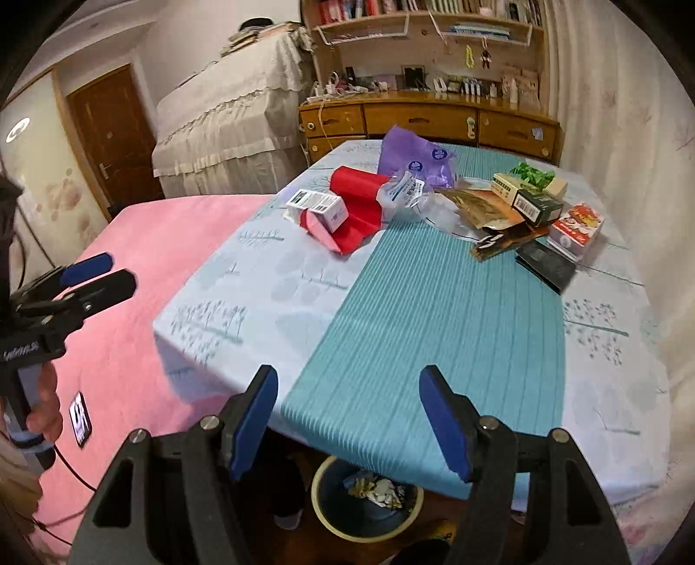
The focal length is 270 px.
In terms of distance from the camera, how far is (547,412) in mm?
155

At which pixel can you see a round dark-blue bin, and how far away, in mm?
[365,504], 580 mm

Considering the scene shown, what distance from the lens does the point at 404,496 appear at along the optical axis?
1.799ft

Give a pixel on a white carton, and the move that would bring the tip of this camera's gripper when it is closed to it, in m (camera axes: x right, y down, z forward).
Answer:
(317, 204), offset (-0.041, -0.157, 0.195)

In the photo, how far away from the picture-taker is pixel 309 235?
34.8 cm

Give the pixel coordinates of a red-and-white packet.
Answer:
[577, 225]

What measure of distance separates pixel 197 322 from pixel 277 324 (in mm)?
109

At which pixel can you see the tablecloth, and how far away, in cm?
(434, 313), 23.8 cm

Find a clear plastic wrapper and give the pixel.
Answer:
[408,192]

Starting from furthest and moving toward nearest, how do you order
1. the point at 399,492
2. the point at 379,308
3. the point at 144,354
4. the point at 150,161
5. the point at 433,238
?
the point at 150,161, the point at 399,492, the point at 144,354, the point at 433,238, the point at 379,308

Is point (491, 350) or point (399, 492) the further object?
point (399, 492)

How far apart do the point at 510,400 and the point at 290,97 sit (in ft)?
4.86

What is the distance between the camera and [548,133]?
2.138 ft

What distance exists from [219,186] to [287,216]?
139.6cm

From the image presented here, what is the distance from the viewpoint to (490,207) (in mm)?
281

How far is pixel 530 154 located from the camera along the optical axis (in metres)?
0.76

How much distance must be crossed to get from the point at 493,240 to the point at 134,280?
34.8cm

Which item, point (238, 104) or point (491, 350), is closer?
point (491, 350)

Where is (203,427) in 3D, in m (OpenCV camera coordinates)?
(-0.046, 0.041, 0.068)

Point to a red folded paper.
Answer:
[355, 208]

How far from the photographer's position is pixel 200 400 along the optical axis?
37.0cm

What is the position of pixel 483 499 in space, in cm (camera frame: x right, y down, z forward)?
(3.2, 4.8, 4.4)

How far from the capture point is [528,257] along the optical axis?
0.830 ft
